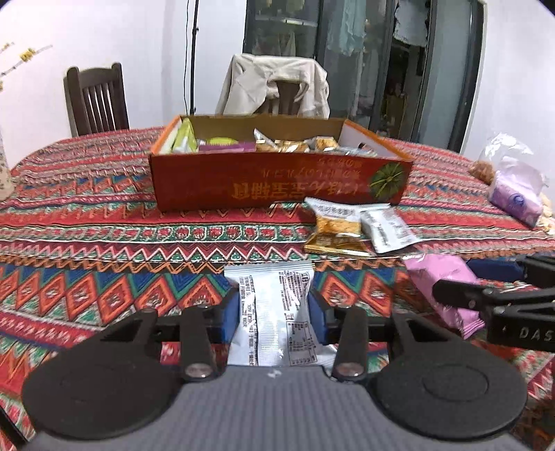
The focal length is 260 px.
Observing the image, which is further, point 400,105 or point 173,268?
point 400,105

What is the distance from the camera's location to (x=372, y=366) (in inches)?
5.77

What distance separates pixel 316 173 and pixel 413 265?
14.9cm

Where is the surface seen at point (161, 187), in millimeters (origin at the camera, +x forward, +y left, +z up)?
(253, 120, 46)

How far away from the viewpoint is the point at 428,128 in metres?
2.082

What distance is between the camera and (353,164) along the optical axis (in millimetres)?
283

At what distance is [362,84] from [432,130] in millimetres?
857

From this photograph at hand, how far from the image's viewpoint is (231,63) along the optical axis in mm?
1069

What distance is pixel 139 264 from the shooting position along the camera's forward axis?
0.670 feet

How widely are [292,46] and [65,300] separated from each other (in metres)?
2.610

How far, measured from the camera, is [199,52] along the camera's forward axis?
1419mm

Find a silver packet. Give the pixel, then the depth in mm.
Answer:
(274, 312), 139 mm

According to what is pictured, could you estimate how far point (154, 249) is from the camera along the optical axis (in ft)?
0.730

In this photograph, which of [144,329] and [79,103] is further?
[79,103]

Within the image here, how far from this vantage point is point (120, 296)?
17.3cm

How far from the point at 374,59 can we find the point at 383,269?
269.1cm

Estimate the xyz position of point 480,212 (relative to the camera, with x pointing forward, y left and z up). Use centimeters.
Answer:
(36.3, -37.5, 3.4)

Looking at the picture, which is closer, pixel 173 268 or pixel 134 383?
pixel 134 383
